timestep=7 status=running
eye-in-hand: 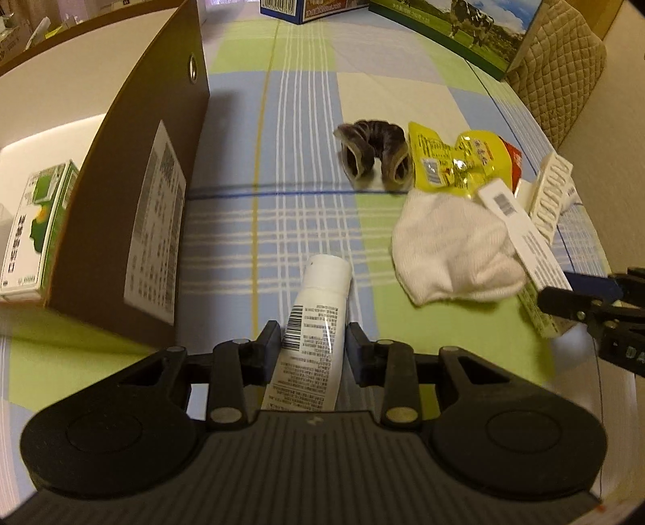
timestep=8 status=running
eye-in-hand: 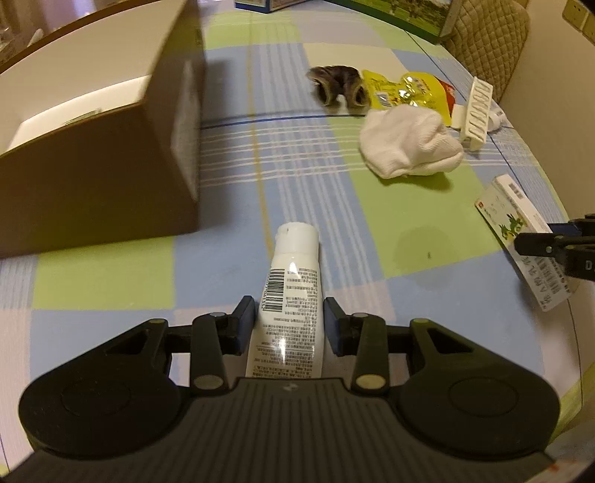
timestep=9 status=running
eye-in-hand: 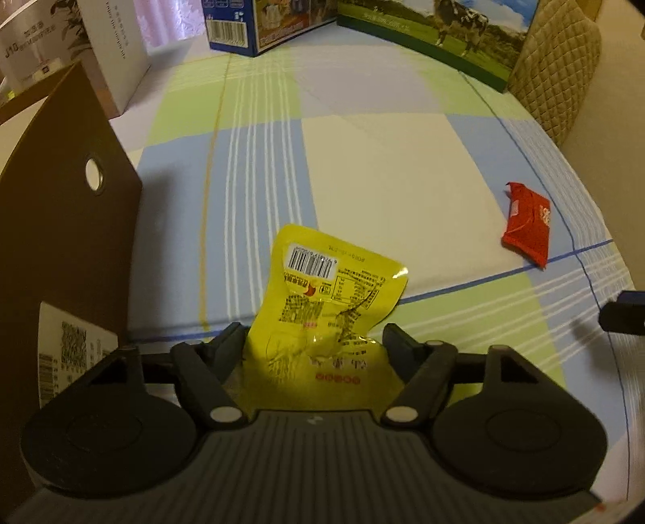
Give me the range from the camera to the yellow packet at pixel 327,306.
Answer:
15.3 cm
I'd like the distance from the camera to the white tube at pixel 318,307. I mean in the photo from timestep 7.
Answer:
14.9 cm
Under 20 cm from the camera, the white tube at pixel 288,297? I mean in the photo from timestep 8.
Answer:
Yes
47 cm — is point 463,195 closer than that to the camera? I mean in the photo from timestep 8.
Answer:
Yes
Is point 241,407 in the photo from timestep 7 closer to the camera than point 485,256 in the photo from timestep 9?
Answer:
Yes
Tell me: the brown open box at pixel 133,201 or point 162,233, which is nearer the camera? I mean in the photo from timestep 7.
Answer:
The brown open box at pixel 133,201
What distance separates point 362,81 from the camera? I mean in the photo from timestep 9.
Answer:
27.9 cm
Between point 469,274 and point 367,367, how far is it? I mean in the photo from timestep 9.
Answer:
9.6 cm
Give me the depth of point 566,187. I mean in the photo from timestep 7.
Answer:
19.0 cm
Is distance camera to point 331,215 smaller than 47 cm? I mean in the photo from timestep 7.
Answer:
Yes
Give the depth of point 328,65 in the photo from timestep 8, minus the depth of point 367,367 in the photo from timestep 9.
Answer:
16.9 cm
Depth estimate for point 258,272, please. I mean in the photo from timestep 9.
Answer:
17.7 cm
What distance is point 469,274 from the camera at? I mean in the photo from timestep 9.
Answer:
17.9 cm
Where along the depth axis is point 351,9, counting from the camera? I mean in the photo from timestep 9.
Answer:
33.3 cm
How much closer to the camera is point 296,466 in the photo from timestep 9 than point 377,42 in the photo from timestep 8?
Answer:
31.1 cm
